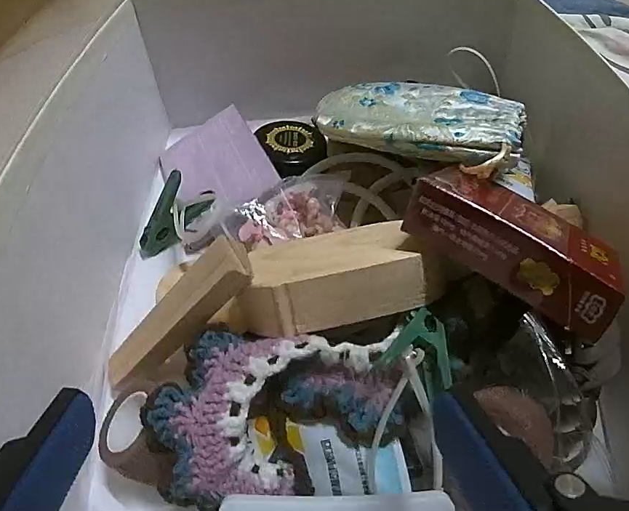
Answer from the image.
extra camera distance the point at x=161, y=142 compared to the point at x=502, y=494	21.3 centimeters
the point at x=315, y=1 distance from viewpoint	23.4 centimeters
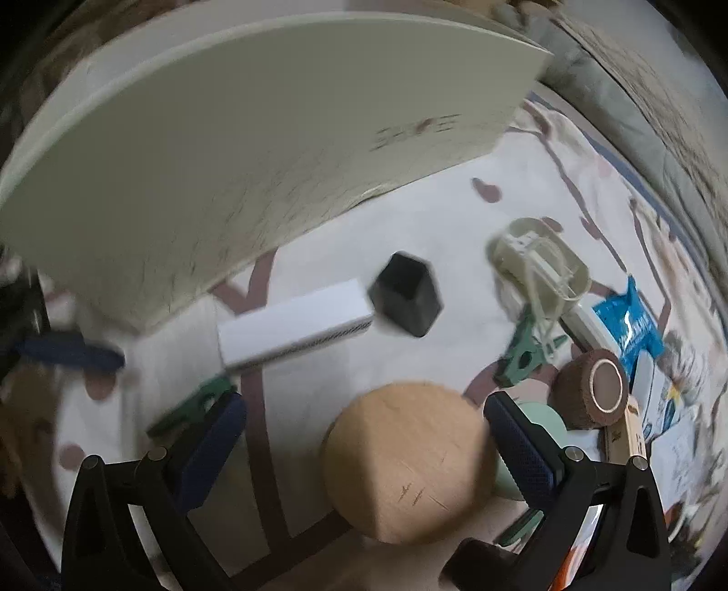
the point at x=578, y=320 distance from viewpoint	12.0 centimeters
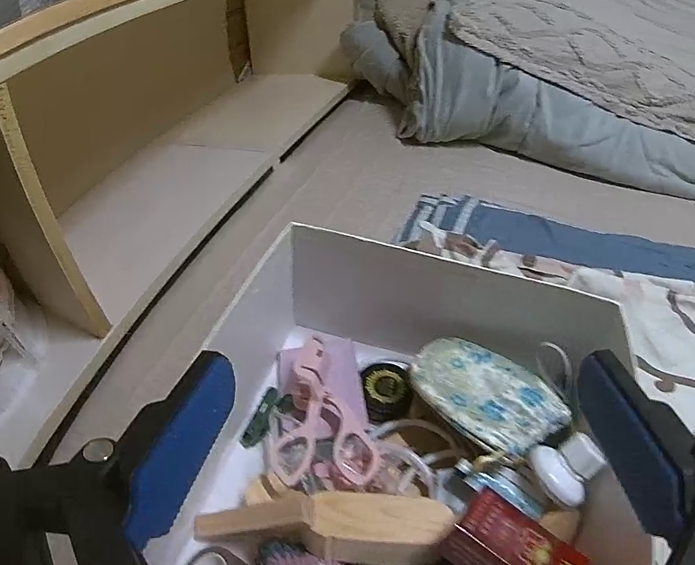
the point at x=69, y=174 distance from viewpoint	50.6 centimeters
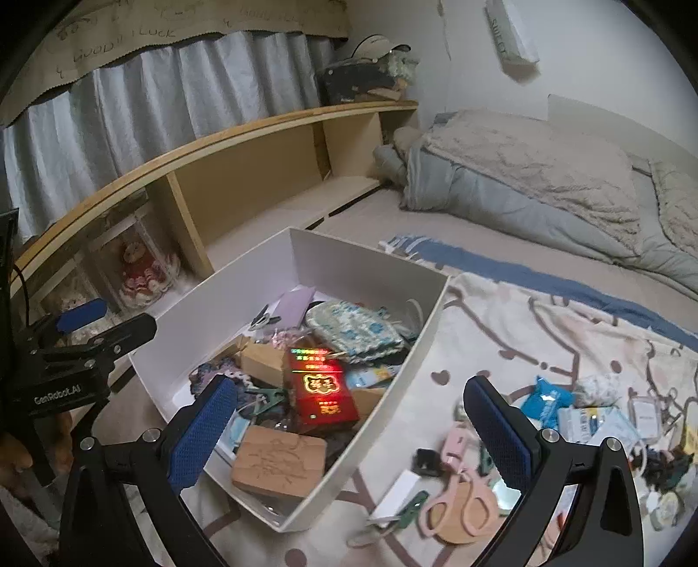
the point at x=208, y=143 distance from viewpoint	35.3 centimeters
